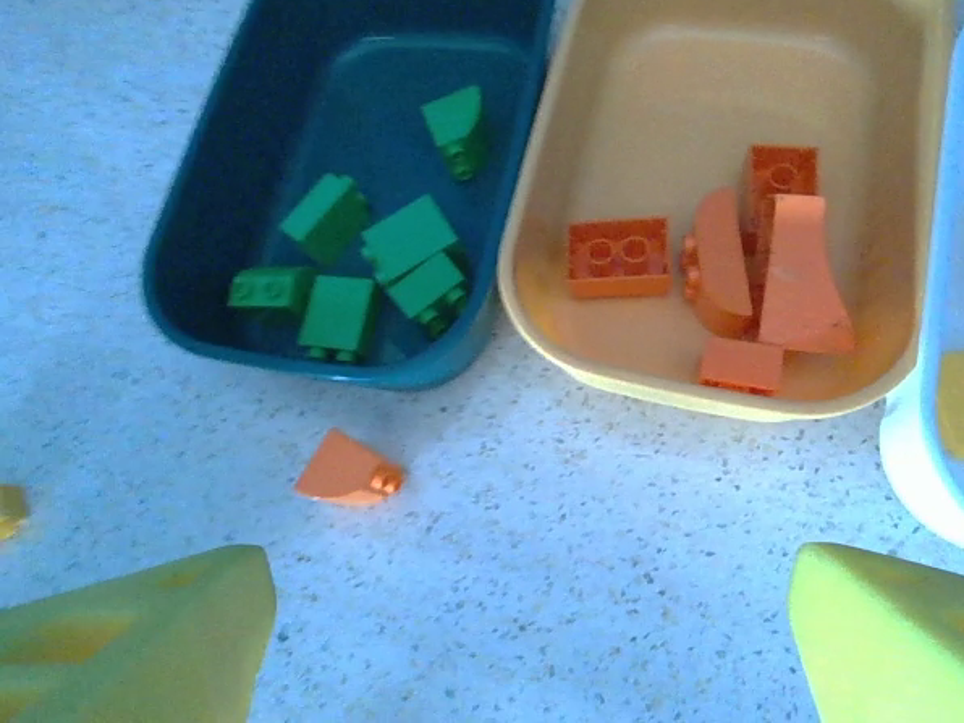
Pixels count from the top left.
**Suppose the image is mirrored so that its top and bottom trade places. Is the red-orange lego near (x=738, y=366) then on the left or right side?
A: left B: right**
B

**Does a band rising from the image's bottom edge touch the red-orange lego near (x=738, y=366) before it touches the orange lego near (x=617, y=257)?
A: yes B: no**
A

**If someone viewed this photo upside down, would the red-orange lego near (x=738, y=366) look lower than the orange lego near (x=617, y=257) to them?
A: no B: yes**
A

